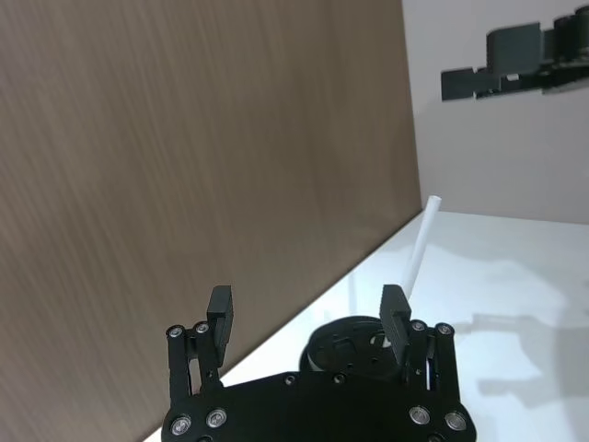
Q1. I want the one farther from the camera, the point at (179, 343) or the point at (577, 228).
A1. The point at (577, 228).

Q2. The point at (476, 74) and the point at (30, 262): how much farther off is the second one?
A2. ~5.3 cm.

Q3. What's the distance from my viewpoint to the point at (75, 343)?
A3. ~30.2 cm.

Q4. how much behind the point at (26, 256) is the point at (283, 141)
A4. ~17.0 cm.

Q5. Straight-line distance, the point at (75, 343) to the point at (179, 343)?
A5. ~21.7 cm.

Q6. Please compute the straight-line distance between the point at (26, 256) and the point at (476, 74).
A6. ~33.8 cm.

